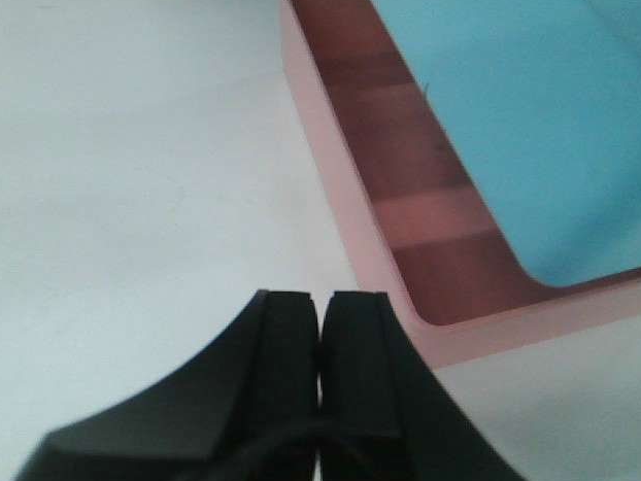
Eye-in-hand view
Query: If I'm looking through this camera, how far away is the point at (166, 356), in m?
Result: Around 0.322 metres.
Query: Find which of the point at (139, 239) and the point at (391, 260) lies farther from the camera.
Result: The point at (139, 239) is further away.
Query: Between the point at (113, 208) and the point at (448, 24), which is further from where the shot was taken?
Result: The point at (113, 208), I'd say.
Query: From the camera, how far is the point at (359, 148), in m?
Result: About 0.418 metres from the camera.
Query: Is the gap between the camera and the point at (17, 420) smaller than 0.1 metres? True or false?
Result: False.
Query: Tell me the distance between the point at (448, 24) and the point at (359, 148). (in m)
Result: They're about 0.147 metres apart.
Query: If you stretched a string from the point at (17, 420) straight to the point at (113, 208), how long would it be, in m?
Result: Looks like 0.152 metres.
